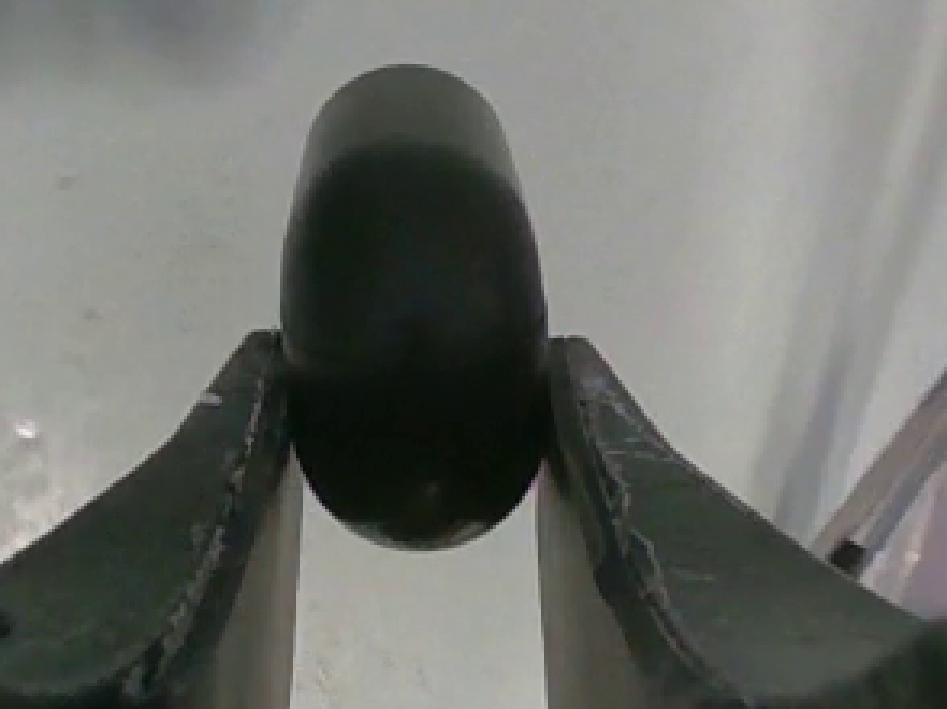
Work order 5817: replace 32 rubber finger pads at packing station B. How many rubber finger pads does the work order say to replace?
The work order says to replace 32 rubber finger pads.
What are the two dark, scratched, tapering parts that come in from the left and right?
They are the fingers of a gripper.
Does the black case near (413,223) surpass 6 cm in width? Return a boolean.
False
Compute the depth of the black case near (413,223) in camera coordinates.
12.3 cm.
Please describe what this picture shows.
A dark, smooth, rounded object is held between two scuffed dark gripper fingers above a pale surface.
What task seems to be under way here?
The gripper seems to be picking up or holding an object.
